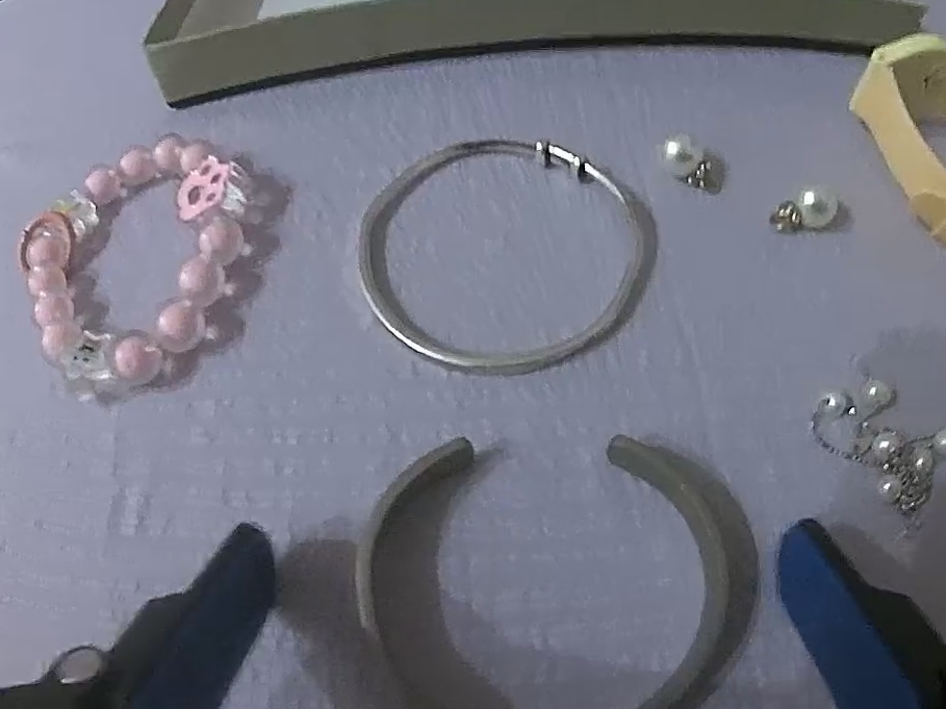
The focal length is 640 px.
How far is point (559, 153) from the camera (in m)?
0.169
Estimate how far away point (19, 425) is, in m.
0.128
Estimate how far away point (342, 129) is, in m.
0.181
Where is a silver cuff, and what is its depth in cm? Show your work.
Position in the image: (373, 234)
Edge pixels: (359, 250), (650, 264)
Size in the image = √((650 - 359)² + (264 - 250)²) = 291 px
Physical size ≈ 7.1 cm
Distance = focal length × physical size / size in the image = 640 × 7.1 / 291 = 15.6 cm
